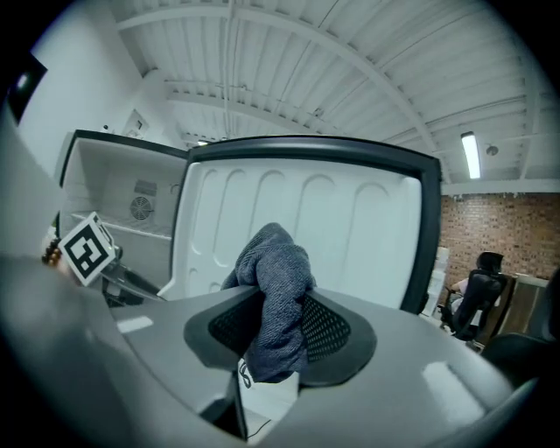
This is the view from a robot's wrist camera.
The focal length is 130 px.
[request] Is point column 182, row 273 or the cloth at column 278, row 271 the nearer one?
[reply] The cloth at column 278, row 271 is closer.
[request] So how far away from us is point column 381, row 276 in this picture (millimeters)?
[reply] Depth: 117 mm.
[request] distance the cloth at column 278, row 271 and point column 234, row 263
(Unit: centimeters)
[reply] Close to 12 cm.
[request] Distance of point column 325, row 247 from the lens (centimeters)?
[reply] Point column 325, row 247 sits about 14 cm away.
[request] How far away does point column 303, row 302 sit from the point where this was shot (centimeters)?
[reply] 8 cm, roughly.
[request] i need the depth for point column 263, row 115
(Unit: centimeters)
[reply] The depth is 188 cm.
